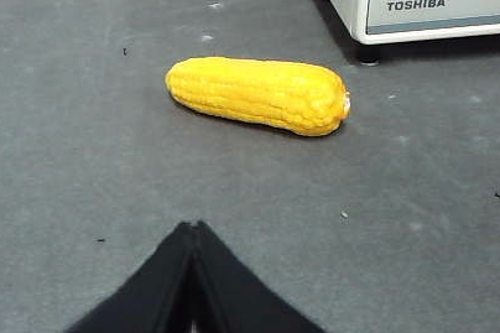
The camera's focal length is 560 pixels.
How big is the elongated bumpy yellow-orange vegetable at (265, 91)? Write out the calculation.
Physical span ≈ 12.9 cm
Endpoints: (169, 72), (349, 108)
Span in the image = √((349 − 169)² + (108 − 72)²) = 184 px
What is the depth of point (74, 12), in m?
0.596
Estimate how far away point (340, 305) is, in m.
0.255
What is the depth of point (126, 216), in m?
0.319
